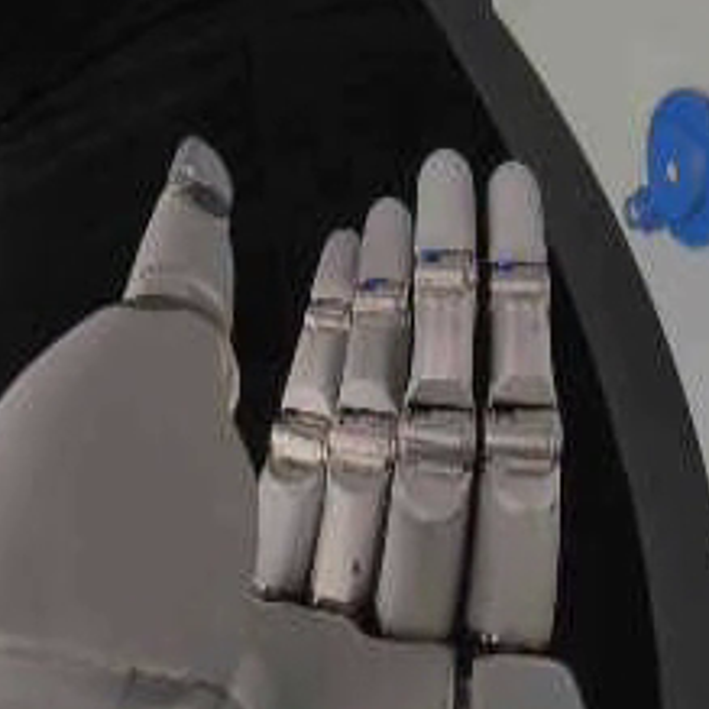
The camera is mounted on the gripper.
**Pick the nearer of the surface at (613, 270) and the surface at (30, 205).**
the surface at (613, 270)

**Give me the range from the camera to the surface at (441, 134).**
81.0 centimeters

**Say how far the surface at (441, 134) is from the surface at (30, 205).**
106.3 centimeters

**What's the distance between the surface at (56, 244) and the surface at (24, 179)?**
33.2 centimeters

**How far is the surface at (66, 131) from where the picture was taken?**
103.5 centimeters

**How far is the surface at (56, 244) from me, looking through this camera?**
89.8 centimeters

**What depth does the camera see the surface at (85, 124) at?**
102.2 centimeters

**Can you tell how far the surface at (24, 179) is from the camera?**
101.2 centimeters

